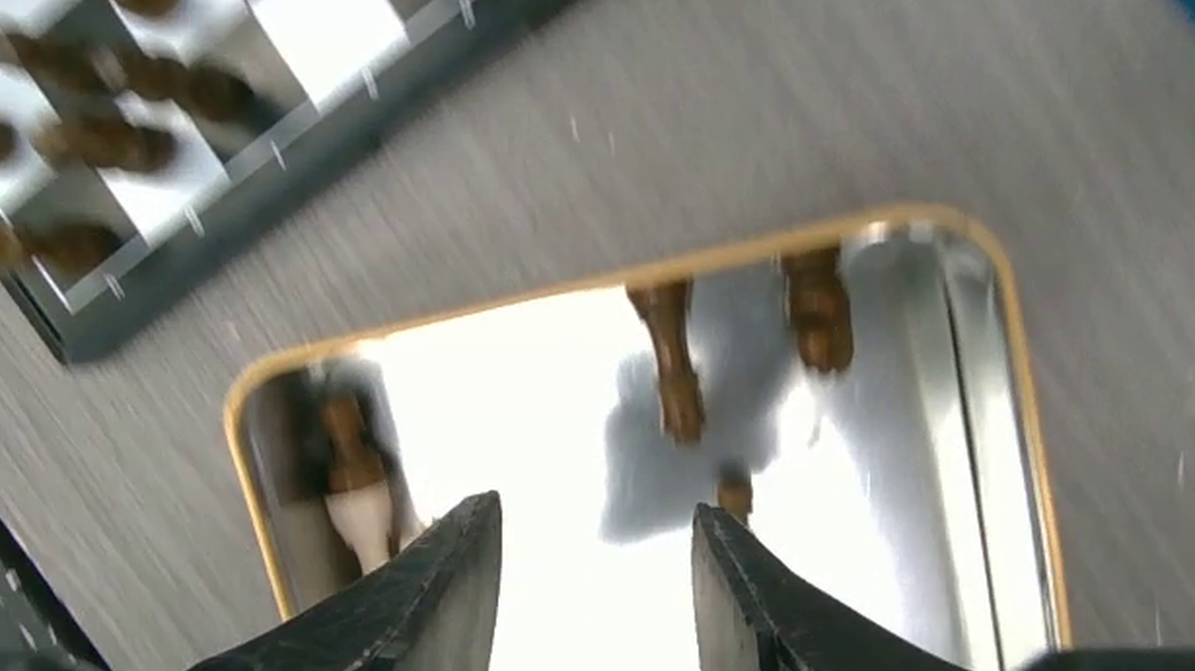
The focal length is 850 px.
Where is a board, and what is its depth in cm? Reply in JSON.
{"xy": [343, 30], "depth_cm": 22.0}
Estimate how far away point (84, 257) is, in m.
0.234
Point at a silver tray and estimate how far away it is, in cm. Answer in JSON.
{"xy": [886, 450], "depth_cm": 24.0}
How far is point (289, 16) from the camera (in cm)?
22.1
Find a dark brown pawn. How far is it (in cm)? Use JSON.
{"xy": [102, 142], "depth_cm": 20.5}
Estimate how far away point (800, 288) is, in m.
0.215
